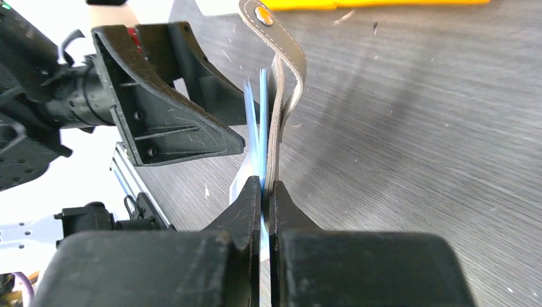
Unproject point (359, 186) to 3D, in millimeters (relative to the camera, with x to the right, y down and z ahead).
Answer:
(79, 29, 250)

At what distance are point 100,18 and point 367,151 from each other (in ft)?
0.771

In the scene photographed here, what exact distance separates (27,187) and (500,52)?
2.744 ft

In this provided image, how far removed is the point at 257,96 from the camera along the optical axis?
1.155 ft

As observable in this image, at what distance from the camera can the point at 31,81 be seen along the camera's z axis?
21.6cm

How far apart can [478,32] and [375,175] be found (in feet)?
0.422

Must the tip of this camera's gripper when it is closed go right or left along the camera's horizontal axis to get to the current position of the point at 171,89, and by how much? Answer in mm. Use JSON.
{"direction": "left", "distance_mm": 69}

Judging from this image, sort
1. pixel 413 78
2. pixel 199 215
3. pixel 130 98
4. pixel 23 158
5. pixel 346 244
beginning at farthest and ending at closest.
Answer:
pixel 199 215
pixel 23 158
pixel 413 78
pixel 130 98
pixel 346 244

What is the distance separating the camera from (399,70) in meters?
0.234

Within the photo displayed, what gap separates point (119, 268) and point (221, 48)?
42.9 cm

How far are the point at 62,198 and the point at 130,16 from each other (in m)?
0.638

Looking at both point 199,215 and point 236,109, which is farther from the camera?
point 199,215

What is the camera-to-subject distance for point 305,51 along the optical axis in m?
0.306

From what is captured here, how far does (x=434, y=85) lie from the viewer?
214mm

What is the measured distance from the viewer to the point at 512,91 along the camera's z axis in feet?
0.597

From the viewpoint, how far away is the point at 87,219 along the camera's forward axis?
1.342 feet

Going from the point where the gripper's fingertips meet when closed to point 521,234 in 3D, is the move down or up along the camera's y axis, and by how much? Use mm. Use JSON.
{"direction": "down", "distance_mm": 34}

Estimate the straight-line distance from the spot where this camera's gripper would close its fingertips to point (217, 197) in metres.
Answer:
0.259

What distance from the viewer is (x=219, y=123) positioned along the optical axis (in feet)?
0.653

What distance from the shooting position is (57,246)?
36.7 cm

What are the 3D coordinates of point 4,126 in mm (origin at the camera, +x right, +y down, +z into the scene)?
(-228, -23, 232)

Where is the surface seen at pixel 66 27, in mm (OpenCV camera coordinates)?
(-390, -240, 516)

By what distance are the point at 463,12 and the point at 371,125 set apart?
106 millimetres

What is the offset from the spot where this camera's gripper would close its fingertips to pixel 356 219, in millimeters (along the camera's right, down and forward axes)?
(79, 41, 99)

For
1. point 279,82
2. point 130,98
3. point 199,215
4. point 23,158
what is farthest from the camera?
point 199,215

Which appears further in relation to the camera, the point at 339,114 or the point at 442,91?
the point at 339,114

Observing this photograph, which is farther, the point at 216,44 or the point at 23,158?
the point at 216,44
